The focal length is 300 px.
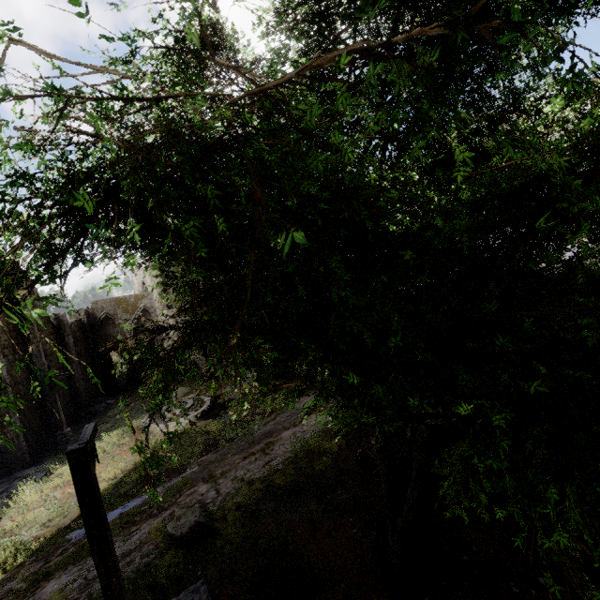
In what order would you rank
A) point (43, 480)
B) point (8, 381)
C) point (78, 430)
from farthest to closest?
1. point (78, 430)
2. point (8, 381)
3. point (43, 480)

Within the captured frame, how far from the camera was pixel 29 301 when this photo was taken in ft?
4.97

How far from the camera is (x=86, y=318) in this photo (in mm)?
29766

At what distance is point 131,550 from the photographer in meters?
9.57

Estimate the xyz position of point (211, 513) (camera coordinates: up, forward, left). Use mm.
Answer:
(-7315, 10289, 3038)

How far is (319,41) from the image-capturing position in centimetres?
464

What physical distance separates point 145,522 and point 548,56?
1458 centimetres

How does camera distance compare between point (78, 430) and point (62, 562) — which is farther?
point (78, 430)

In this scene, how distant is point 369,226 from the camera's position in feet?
8.71

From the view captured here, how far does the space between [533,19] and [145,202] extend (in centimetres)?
253

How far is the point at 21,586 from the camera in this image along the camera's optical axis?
9000 millimetres

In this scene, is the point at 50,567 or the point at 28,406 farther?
the point at 28,406

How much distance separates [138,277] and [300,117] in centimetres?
4220

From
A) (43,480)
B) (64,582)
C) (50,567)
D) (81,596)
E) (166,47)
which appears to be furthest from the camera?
(43,480)

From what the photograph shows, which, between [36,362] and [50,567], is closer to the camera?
[50,567]

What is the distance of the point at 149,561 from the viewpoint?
30.1 feet

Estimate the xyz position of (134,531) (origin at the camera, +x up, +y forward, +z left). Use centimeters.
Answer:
(-806, 1046, 577)

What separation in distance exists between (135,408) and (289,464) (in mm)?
17111

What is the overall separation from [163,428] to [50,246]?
60.9 feet

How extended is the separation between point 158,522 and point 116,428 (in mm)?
10877

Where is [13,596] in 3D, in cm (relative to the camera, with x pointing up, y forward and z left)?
(-881, 891, 850)

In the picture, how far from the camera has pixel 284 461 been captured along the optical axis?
41.6 ft

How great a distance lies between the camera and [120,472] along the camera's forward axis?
14195 millimetres
